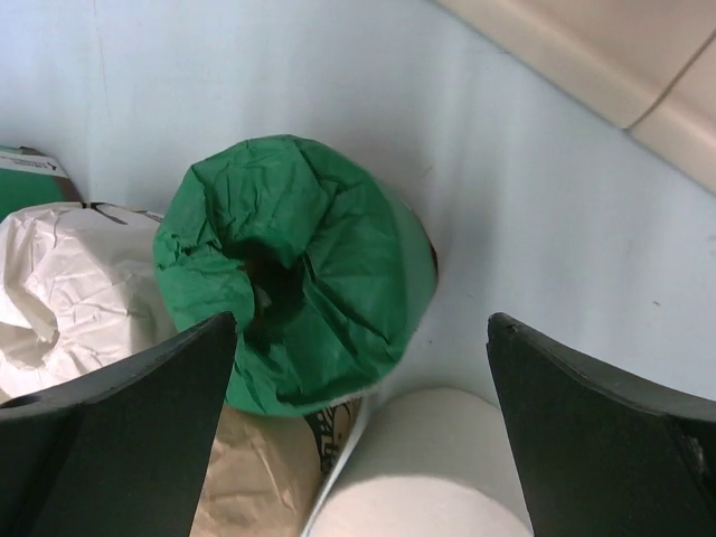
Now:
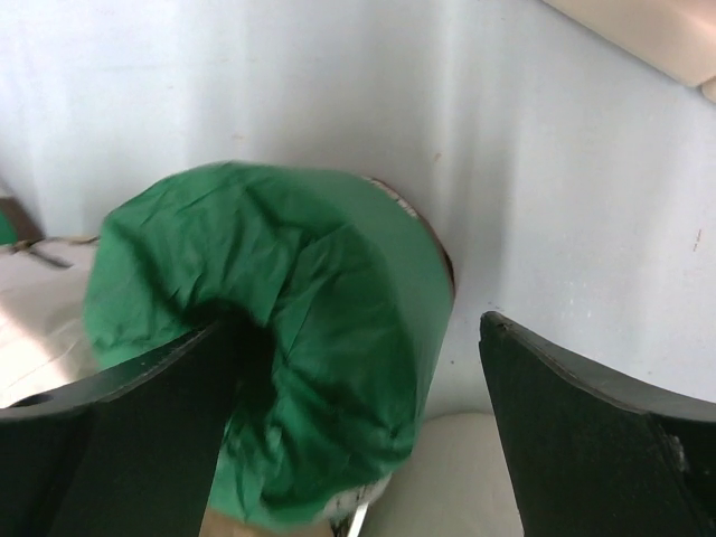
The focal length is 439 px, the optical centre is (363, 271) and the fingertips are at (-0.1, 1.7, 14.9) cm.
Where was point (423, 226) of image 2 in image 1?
[415, 221]
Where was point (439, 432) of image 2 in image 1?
[418, 401]
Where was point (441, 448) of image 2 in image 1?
[419, 410]
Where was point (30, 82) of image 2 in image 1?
[100, 86]
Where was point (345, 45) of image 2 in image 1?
[363, 75]
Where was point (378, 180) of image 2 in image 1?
[381, 180]
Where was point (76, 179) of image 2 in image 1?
[126, 168]
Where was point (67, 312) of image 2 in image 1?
[124, 254]
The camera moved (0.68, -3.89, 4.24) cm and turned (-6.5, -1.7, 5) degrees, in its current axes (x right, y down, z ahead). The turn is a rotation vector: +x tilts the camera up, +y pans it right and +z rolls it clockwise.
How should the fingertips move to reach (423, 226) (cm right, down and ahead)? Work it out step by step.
Match in image 1: (415, 221)
Lens distortion: small
Without the rotation = (415, 221) rotated by (6.5, 1.7, -5) degrees = (423, 164)
Parallax in y = 164 − 226 = -62 px
Pixels from centre = 164 − 271 = -107 px
Depth = (focal length × move down − pixels from centre × move ahead) ÷ parallax = (439 × (-3.89) − (-107) × 4.24) ÷ (-62) = (-1707.71 − (-453.68)) ÷ (-62) = -1254.03 ÷ (-62) = 20.2 cm
Right of the camera = (x − centre x) × depth ÷ focal length = (423 − 363) × 20.2 ÷ 439 = 2.8 cm
Down from the camera = (y − centre y) × depth ÷ focal length = (226 − 271) × 20.2 ÷ 439 = -2.1 cm
Offset = (right, down, depth) − fingertips = (2.8, -2.1, 20.2) − (-0.1, 1.7, 14.9) = (2.9, -3.8, 5.3) cm
Would closing now pinch that exact spot? no
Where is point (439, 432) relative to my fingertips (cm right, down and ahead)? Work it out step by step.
Match in image 1: (418, 401)
Lens distortion: small
Without the rotation = (418, 401) rotated by (6.5, 1.7, -5) degrees = (438, 343)
Parallax in y = 343 − 432 = -89 px
Pixels from centre = 343 − 271 = 72 px
Depth = (focal length × move down − pixels from centre × move ahead) ÷ parallax = (439 × (-3.89) − 72 × 4.24) ÷ (-89) = (-1707.71 − 305.28) ÷ (-89) = -2012.99 ÷ (-89) = 22.6 cm
Right of the camera = (x − centre x) × depth ÷ focal length = (439 − 363) × 22.6 ÷ 439 = 3.9 cm
Down from the camera = (y − centre y) × depth ÷ focal length = (432 − 271) × 22.6 ÷ 439 = 8.3 cm
Offset = (right, down, depth) − fingertips = (3.9, 8.3, 22.6) − (-0.1, 1.7, 14.9) = (4.0, 6.6, 7.7) cm
Would closing now pinch that exact spot? no
